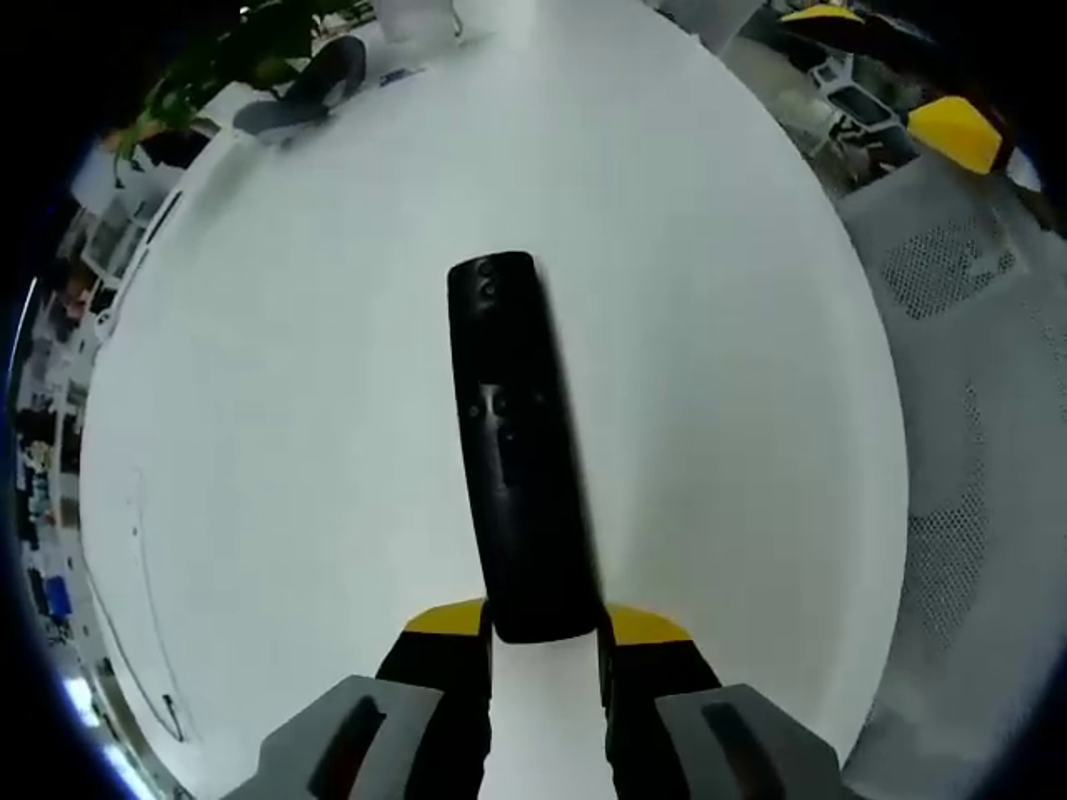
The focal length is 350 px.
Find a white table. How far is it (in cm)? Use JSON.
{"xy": [732, 334], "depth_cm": 13.9}
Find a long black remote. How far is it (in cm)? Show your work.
Location: (514, 450)
Opposite edges: (464, 457), (572, 439)
Apparent span = sqrt((572 - 464)^2 + (457 - 439)^2) = 109 px
Actual span ≈ 3.7 cm
Depth = focal length * actual span / apparent span = 350 * 3.7 / 109 = 11.9 cm
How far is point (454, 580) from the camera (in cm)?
12.6
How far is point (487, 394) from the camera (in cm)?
11.7
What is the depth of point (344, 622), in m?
0.12
